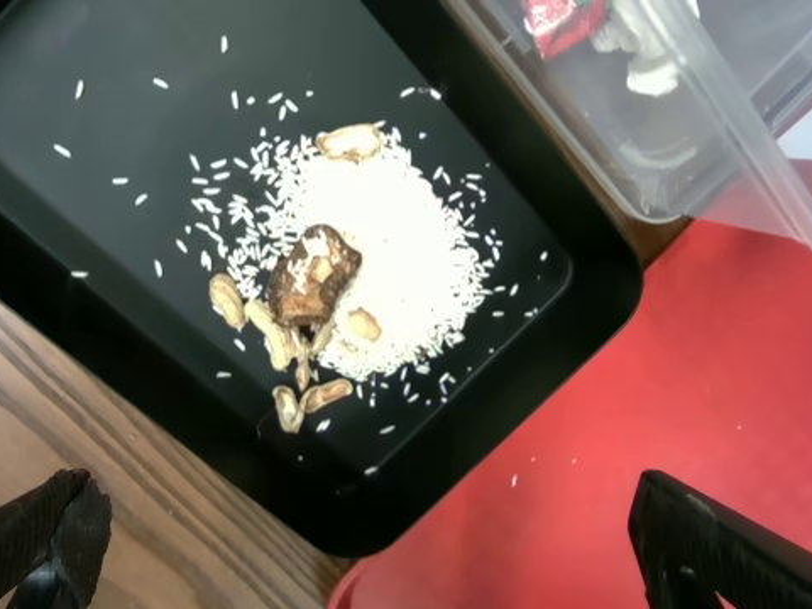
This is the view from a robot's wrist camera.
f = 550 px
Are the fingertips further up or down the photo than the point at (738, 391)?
Down.
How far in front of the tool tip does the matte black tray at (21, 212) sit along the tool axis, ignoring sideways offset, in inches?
5.7 in.
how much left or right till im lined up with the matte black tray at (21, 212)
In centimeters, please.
Left: 14.2 cm.
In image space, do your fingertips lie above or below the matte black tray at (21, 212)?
Below.
